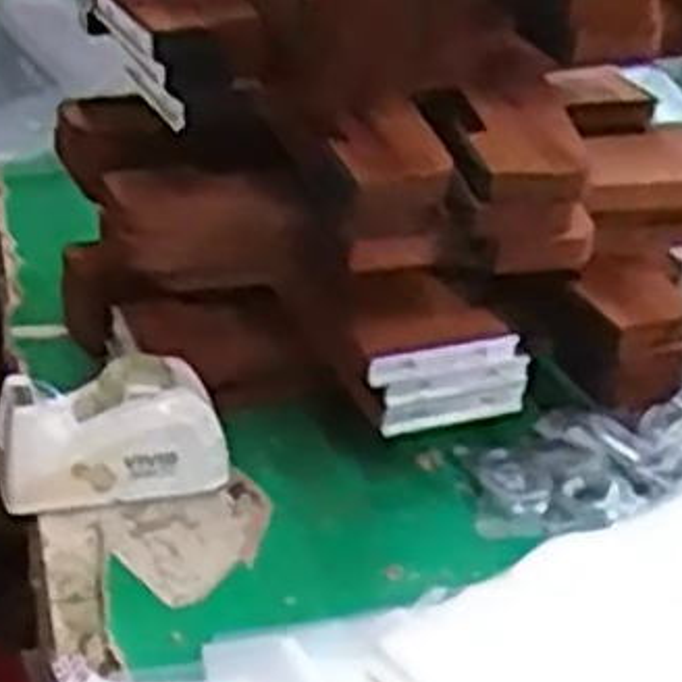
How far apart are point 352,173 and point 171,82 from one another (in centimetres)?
10.1

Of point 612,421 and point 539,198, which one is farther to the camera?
point 612,421

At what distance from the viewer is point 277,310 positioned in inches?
33.39

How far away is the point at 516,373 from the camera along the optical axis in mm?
776

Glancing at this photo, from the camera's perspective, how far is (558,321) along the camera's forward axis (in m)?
0.860

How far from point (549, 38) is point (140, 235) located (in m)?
0.234

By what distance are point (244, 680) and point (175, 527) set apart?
5.41 inches

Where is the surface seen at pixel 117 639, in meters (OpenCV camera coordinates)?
(-0.101, 0.135, 0.665)

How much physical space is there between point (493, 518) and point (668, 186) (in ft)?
0.675

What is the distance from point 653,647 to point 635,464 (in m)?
0.159

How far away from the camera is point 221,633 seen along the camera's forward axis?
67.8 centimetres

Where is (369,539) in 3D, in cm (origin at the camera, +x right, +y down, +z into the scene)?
(1.4, 10.0, 74.9)

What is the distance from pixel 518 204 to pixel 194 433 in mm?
200

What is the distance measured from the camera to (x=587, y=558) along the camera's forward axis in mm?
699

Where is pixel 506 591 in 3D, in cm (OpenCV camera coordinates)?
(7.3, 11.2, 66.6)

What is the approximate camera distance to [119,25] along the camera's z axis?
759 millimetres

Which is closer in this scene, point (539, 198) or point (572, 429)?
point (539, 198)

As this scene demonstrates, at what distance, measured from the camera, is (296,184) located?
777 mm

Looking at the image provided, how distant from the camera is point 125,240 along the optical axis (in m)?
0.798

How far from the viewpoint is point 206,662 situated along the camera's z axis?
0.643 metres

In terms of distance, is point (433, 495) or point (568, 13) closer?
point (568, 13)
